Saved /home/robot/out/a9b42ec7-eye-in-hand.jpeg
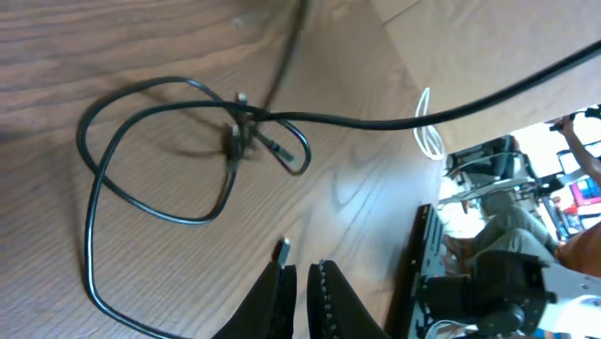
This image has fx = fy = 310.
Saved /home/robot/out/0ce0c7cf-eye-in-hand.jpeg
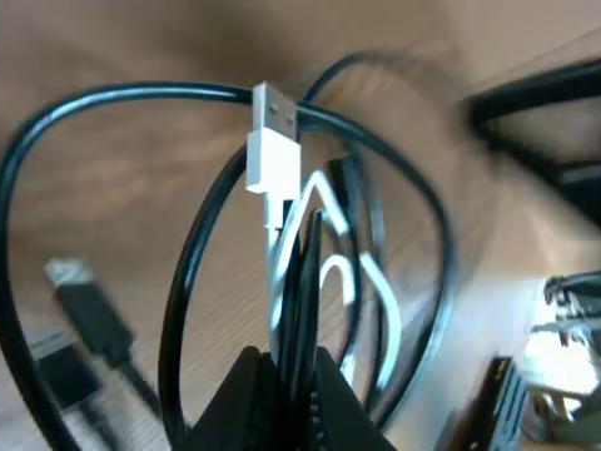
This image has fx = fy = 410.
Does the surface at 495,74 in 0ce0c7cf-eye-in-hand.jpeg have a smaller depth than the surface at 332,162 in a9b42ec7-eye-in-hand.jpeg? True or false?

False

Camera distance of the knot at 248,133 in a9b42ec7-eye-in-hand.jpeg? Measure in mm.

About 324 millimetres

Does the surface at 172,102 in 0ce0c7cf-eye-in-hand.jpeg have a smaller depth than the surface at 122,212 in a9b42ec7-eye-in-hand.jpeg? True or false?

False

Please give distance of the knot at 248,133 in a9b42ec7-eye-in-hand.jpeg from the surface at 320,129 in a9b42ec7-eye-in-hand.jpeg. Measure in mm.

About 132 millimetres

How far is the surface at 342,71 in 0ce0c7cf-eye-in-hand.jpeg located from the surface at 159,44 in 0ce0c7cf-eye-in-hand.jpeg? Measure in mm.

About 223 millimetres

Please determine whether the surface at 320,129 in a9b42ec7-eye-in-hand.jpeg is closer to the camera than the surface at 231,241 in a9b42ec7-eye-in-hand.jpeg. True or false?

False

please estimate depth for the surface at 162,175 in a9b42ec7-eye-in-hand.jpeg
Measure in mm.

About 242 millimetres

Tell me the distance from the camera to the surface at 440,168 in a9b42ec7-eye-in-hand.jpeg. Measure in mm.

About 775 millimetres

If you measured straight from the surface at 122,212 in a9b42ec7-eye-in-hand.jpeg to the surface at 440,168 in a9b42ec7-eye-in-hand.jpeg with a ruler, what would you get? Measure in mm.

About 738 millimetres

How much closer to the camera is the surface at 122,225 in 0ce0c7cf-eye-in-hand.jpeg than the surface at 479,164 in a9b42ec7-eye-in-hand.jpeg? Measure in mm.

3099 millimetres

